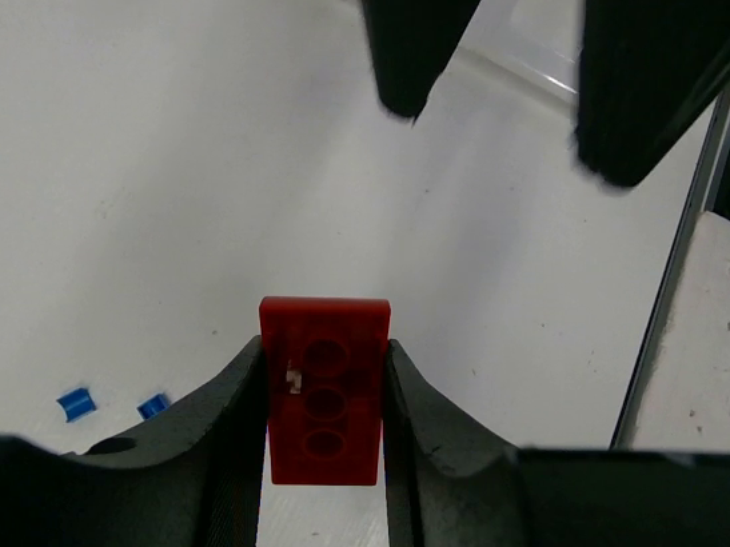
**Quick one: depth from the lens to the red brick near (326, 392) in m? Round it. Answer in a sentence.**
I'd estimate 0.10 m.

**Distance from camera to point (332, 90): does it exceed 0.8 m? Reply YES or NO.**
NO

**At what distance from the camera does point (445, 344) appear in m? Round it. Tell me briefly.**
Approximately 0.37 m.

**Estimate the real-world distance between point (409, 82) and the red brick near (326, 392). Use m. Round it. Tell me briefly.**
0.10 m or so.

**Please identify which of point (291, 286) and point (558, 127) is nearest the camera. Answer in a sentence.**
I'd say point (291, 286).

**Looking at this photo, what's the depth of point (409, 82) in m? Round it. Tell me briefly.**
0.16 m from the camera.

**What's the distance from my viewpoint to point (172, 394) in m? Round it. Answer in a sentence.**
I'd estimate 0.33 m.

